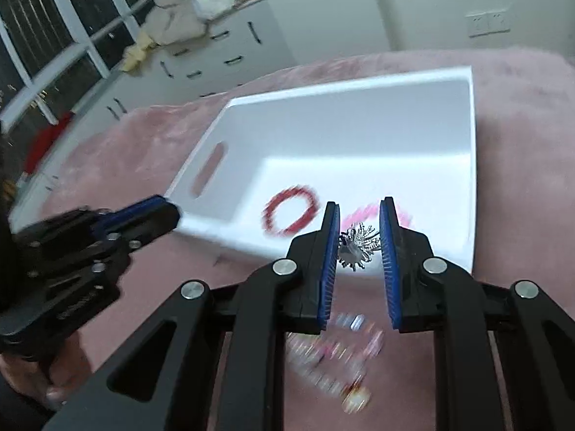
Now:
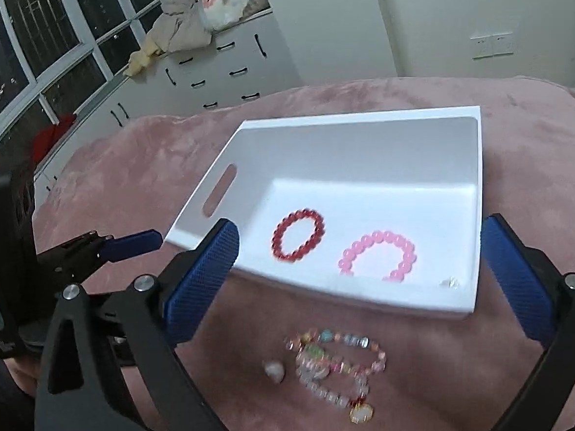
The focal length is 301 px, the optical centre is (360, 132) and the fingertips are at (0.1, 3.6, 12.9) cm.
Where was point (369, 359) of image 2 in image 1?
[365, 339]
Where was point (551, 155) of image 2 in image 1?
[550, 120]
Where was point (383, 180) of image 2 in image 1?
[376, 151]
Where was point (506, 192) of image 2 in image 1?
[505, 159]
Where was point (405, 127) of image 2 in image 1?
[394, 93]
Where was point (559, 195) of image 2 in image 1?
[561, 161]
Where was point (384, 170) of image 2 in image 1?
[375, 140]
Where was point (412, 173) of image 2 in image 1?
[405, 142]
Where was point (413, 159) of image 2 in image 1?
[405, 126]
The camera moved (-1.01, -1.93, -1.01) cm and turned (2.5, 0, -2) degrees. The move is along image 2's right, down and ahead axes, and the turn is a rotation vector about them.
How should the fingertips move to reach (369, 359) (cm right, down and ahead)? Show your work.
Same point in image 1: (365, 339)
Lens distortion: too large to triangulate
Depth ≈ 20.6 cm
Right of the camera ≈ 0.8 cm
Down from the camera ≈ 19.7 cm
From the fingertips = (right, down, depth) - fingertips = (0.8, 19.7, 20.6) - (0.1, 3.6, 12.9) = (0.7, 16.1, 7.7) cm
Between the fingers? no
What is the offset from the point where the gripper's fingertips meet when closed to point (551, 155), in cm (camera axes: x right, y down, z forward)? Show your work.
Same point in image 1: (550, 120)
Lens distortion: too large to triangulate
Depth ≈ 29.0 cm
Right of the camera ≈ 21.6 cm
Down from the camera ≈ 2.6 cm
From the fingertips = (right, down, depth) - fingertips = (21.6, 2.6, 29.0) - (0.1, 3.6, 12.9) = (21.5, -1.0, 16.1) cm
Between the fingers? no
